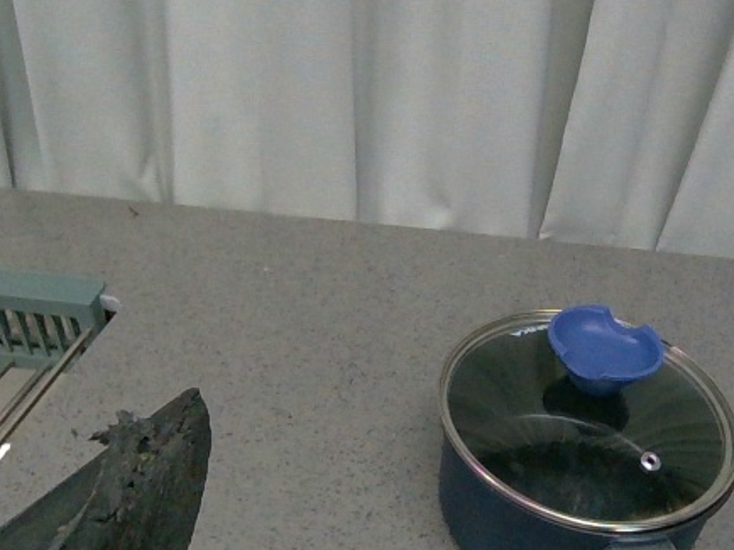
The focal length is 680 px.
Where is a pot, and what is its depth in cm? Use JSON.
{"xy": [557, 517], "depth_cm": 32.2}
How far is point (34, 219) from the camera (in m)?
0.702
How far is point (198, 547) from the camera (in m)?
0.391
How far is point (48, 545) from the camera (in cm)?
6.7
